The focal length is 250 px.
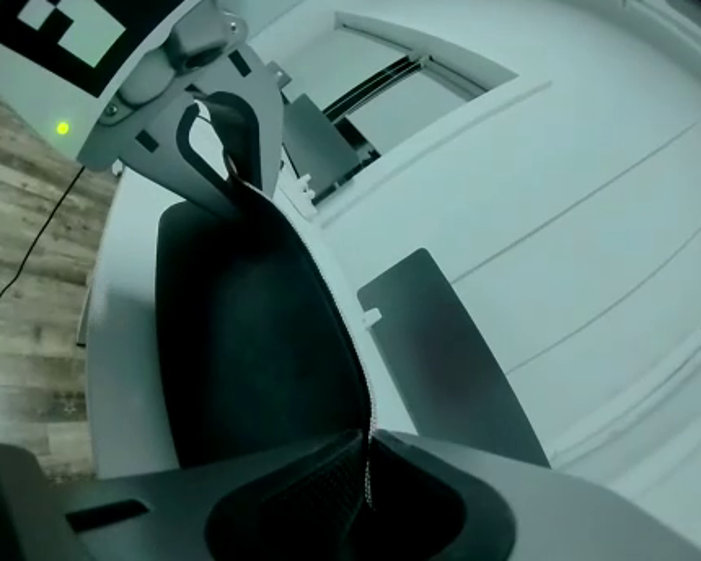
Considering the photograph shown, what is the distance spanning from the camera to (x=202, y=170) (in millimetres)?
139

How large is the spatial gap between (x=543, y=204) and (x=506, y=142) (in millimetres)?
295

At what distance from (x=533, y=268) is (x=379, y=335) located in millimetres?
523

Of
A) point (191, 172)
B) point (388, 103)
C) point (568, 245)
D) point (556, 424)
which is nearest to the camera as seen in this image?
point (191, 172)

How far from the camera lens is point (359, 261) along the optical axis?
0.940 m

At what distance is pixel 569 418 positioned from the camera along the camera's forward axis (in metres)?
0.481

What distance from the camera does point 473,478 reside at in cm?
5.1

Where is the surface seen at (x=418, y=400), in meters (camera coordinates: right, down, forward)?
(0.178, 0.316, 0.589)

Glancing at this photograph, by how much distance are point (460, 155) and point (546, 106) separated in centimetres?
45.2

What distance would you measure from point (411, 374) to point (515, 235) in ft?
1.805

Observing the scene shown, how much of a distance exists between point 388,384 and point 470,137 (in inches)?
37.55

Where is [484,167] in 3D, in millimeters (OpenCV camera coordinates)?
(483, -424, 799)

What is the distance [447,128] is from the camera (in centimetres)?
89.0

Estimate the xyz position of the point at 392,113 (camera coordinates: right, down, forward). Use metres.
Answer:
(0.237, -1.012, 1.345)

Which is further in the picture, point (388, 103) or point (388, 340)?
point (388, 103)

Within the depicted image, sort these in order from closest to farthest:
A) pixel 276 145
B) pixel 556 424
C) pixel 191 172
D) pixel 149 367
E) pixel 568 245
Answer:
pixel 191 172
pixel 276 145
pixel 149 367
pixel 556 424
pixel 568 245

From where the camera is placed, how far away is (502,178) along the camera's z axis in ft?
2.489

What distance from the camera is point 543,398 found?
0.537 metres

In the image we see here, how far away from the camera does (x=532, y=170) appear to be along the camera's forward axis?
71.4 centimetres

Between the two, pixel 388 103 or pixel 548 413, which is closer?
pixel 548 413

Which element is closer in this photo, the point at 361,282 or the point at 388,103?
the point at 361,282

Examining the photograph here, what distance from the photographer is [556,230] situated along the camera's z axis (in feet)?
2.089

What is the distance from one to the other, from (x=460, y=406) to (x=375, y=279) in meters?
0.429
